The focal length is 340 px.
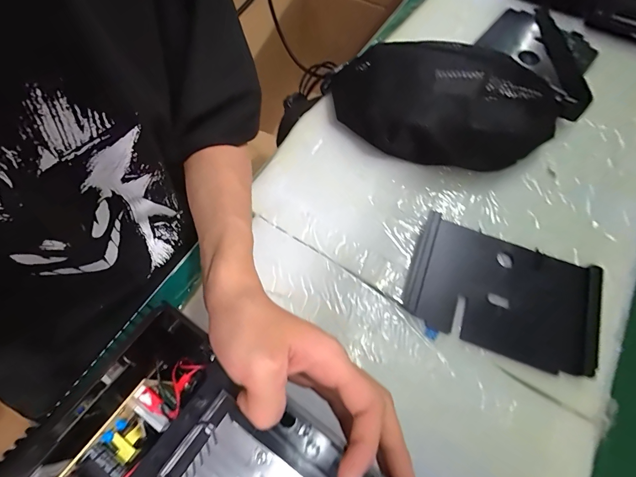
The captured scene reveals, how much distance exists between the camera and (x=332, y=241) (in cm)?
37.6

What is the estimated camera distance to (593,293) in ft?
1.148

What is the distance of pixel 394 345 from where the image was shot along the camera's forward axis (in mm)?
332

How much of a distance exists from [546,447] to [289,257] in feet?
0.973

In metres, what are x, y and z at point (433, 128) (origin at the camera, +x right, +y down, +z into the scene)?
(0.130, -0.124, 0.381)

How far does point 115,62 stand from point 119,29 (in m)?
0.018

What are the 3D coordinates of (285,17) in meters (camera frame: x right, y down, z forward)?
(-0.116, -0.784, 1.197)

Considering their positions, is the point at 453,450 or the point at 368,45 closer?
the point at 453,450

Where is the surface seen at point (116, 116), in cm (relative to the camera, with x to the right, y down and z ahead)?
(-13.3, -8.1, 22.3)

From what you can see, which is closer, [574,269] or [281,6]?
[574,269]

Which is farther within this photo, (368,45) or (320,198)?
(368,45)

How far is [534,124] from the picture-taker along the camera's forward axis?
0.415 m

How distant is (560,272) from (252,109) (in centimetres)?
37.1

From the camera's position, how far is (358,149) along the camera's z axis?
43.2cm

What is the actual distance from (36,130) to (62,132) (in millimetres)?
14

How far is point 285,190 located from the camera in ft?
1.334

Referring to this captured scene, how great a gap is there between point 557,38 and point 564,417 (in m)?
0.519

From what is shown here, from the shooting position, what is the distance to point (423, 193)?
1.341 ft

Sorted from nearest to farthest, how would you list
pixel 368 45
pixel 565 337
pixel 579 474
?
pixel 579 474
pixel 565 337
pixel 368 45

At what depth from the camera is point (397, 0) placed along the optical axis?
1.068 metres

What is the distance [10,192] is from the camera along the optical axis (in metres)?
0.207

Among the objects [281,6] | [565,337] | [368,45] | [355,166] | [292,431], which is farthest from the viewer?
[281,6]

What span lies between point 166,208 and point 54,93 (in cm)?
14.9
